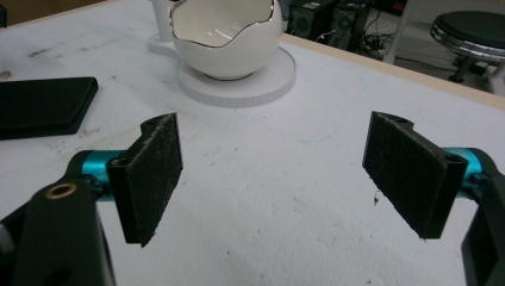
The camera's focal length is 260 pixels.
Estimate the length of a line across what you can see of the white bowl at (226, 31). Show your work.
Actual size ~ 12.1 cm
Edge pixels: (173, 39), (279, 39)
Apparent size = 279 - 173 = 106 px
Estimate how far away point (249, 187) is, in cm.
23.1
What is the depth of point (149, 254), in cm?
18.3
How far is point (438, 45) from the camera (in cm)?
204.7
